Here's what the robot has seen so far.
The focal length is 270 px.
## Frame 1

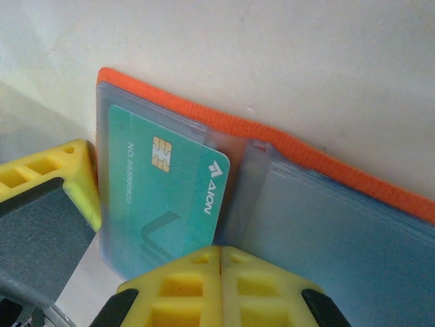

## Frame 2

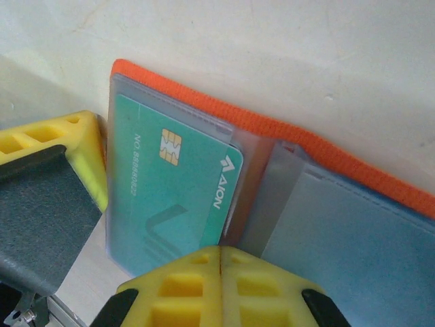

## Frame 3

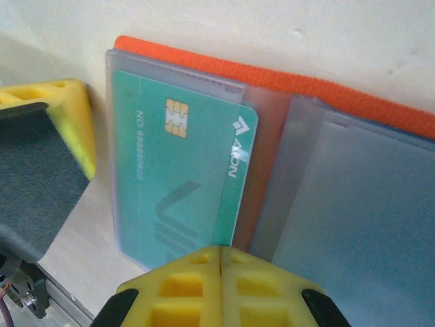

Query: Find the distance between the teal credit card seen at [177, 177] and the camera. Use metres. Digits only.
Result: 0.097
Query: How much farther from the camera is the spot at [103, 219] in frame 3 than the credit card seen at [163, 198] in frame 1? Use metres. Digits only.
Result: 0.050
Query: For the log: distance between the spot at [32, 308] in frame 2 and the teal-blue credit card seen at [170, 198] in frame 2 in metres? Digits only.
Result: 0.246
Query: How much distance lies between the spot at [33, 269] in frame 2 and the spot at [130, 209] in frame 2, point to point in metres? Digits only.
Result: 0.039
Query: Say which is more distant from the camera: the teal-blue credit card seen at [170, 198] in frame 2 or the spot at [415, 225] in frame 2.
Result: teal-blue credit card seen at [170, 198] in frame 2
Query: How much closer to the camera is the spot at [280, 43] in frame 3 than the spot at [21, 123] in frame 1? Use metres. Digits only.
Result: 0.087
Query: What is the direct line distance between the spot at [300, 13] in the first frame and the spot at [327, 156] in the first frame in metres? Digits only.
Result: 0.036
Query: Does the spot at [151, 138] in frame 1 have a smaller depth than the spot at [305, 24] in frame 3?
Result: no
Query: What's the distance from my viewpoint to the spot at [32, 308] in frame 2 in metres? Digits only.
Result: 0.246
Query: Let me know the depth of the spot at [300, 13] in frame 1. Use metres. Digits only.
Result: 0.065
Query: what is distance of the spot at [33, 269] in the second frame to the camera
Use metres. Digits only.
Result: 0.086
